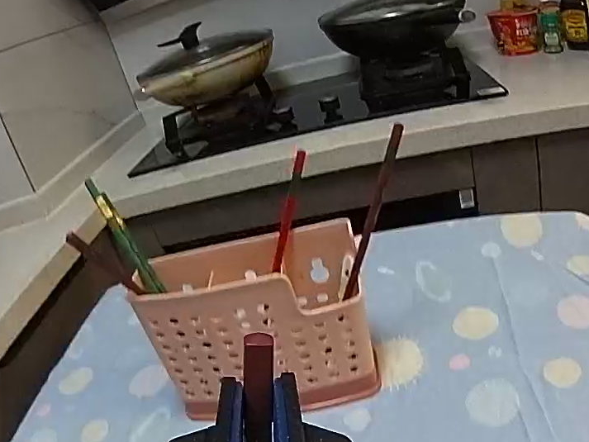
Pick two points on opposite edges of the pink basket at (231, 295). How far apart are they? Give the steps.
Actual span: about 17.8 cm
Edges: (155, 347), (363, 306)
Apparent span = sqrt((363 - 155)^2 + (347 - 306)^2) = 212 px
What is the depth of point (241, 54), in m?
0.986
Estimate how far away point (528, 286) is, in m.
0.483
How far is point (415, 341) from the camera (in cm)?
47.3
